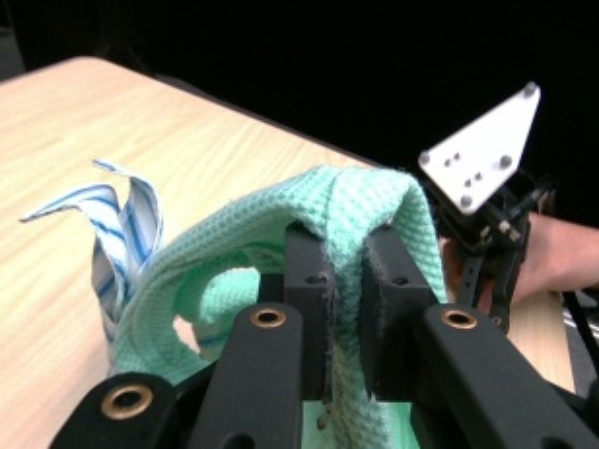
Query: Between the surface at [442, 70] and the surface at [72, 362], which is at greater depth?
[a] the surface at [72, 362]
[b] the surface at [442, 70]
Result: b
Query: Is the surface at [533, 26] in excess of 50 inches from the lens?
[a] Yes
[b] No
Result: b
Query: Please compare the surface at [286, 158] and the surface at [524, 222] and say which is nearer to the camera.
[a] the surface at [524, 222]
[b] the surface at [286, 158]
Result: a
Query: Checking: how far is the surface at [172, 63] from my camera right now?
[a] 60.1 inches
[b] 601.9 inches
[c] 279.2 inches
[d] 129.5 inches
Result: a
Query: The surface at [6, 37] — depth?
[a] 76.6 inches
[b] 148.8 inches
[c] 289.1 inches
[d] 561.7 inches
Result: a
